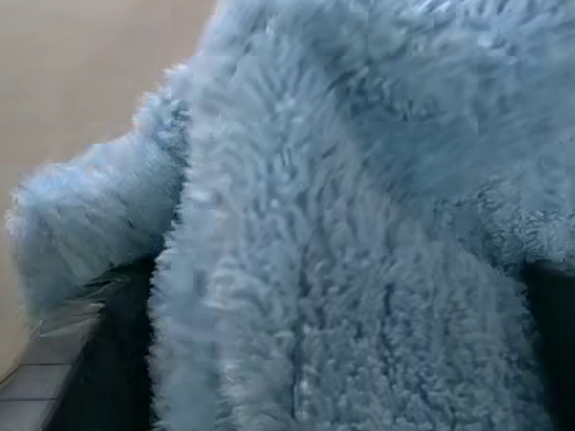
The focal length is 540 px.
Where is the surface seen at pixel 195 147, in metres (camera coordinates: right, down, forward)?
(-0.012, -0.009, 0.068)

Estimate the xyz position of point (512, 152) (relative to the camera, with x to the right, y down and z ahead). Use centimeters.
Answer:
(3.3, -0.9, 7.9)

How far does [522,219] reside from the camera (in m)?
0.086

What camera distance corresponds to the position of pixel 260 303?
0.062m

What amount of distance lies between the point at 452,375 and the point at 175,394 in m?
0.036

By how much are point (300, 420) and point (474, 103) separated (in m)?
0.045

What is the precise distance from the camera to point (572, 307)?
0.079m

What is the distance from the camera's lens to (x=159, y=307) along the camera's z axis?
2.72 inches

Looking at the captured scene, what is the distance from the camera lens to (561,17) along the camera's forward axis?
0.069m

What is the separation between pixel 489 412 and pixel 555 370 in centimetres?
1.7

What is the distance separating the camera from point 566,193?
0.089 metres

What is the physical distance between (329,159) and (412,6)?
2.2 cm

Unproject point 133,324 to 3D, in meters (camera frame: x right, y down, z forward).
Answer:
(-0.020, 0.015, 0.071)

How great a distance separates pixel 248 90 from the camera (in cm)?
6.6

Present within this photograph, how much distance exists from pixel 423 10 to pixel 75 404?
63 millimetres

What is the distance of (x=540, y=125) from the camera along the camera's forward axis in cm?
7.6

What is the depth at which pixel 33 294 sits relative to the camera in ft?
0.275

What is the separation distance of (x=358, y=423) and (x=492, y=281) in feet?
0.116
